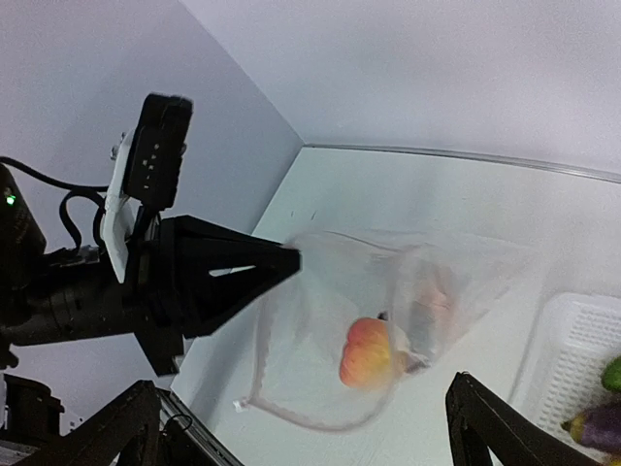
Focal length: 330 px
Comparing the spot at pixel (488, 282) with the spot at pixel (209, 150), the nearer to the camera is the spot at pixel (488, 282).
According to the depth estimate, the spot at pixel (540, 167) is nineteen inches from the camera.
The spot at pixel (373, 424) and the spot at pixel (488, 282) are eleven inches apart.
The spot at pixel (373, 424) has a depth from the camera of eighteen inches.
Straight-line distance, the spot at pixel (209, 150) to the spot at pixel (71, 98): thirteen inches.
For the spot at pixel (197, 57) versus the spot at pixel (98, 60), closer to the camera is the spot at pixel (98, 60).
